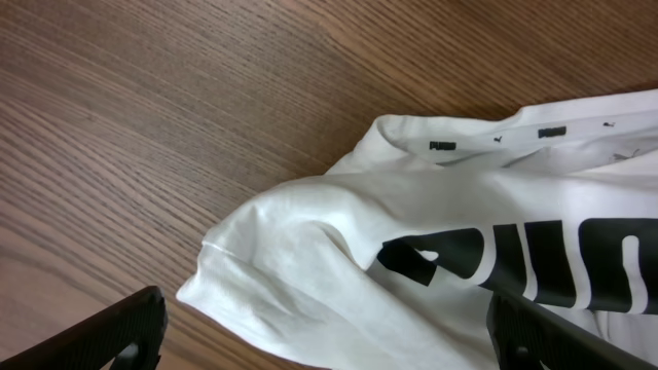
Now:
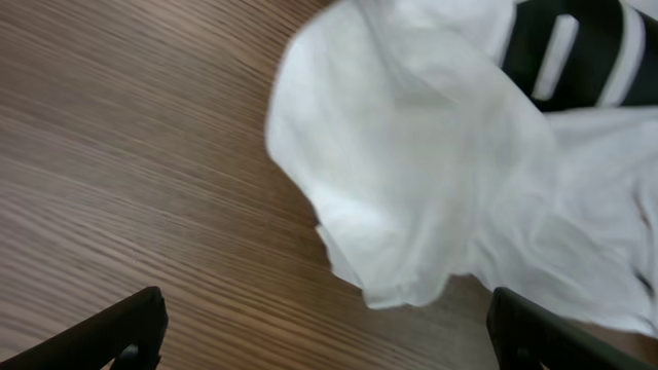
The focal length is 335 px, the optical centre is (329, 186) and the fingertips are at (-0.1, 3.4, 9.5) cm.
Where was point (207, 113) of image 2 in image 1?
[295, 91]
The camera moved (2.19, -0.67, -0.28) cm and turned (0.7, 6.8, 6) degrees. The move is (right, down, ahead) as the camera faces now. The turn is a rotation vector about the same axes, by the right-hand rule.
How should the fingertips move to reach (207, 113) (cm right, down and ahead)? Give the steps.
Match in image 1: (295, 91)
Lens distortion: small
With the camera's turn undone = (295, 91) rotated by (-0.7, -6.8, -6) degrees = (245, 100)
Disparity in x = 245 - 207 = 38 px
Pixels from centre = 245 - 329 = -84 px
Depth = (focal length * move right - pixels from centre * move ahead) / disparity = (335 * 2.19 - (-84) * (-0.28)) / 38 = (733.65 - 23.52) / 38 = 710.13 / 38 = 18.7 cm
Right of the camera = (x - centre x) * depth / focal length = (207 - 329) * 18.7 / 335 = -6.8 cm
Down from the camera = (y - centre y) * depth / focal length = (113 - 186) * 18.7 / 335 = -4.1 cm
From the fingertips = (right, down, depth) - fingertips = (-6.8, -4.1, 18.7) - (-0.1, 3.4, 9.5) = (-6.7, -7.5, 9.2) cm
If I closed now, would that point be between the fingertips? no
